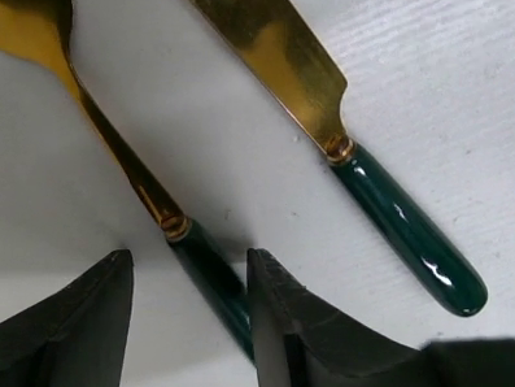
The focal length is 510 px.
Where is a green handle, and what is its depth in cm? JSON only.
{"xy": [423, 247], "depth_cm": 14.6}
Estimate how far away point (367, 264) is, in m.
0.160
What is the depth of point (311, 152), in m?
0.132
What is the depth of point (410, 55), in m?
0.118
